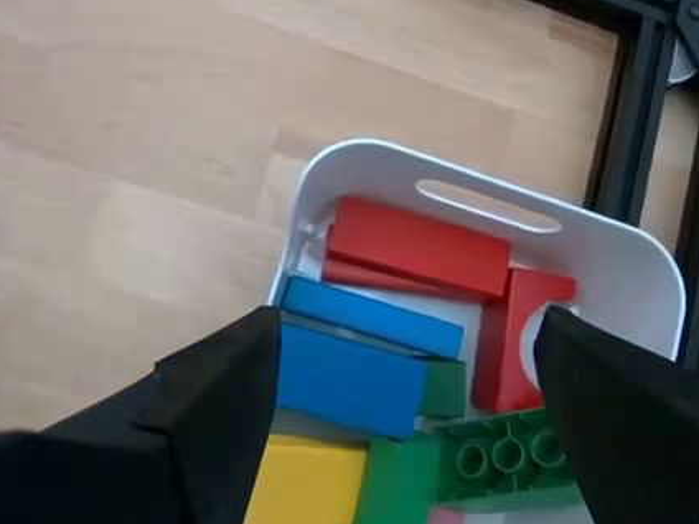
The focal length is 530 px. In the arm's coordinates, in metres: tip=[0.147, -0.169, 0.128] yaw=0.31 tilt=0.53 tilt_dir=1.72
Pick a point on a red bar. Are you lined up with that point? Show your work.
Red bar: pixel (388, 239)
Going straight down, the gripper lands at: (363, 322)
Error right in the image ≈ 0.010 m
Error up in the image ≈ 0.034 m
Image right, in the arm's axes = (cos(yaw), sin(yaw)) = (cos(0.31), sin(0.31)) = (0.952, 0.305)
Image up, in the arm's axes = (-sin(yaw), cos(yaw)) = (-0.305, 0.952)
Move = error right · image right + error up · image up = 0.010 · (0.952, 0.305) + 0.034 · (-0.305, 0.952) = (-0.001, 0.035) m
Goal = tip + move = (0.147, -0.169) + (-0.001, 0.035) = (0.146, -0.134) m
Distance to move = √((-0.001)² + 0.035²) = 0.035 m
Lined up (within 0.02 m)? 0.035 ≥ 0.02, so no
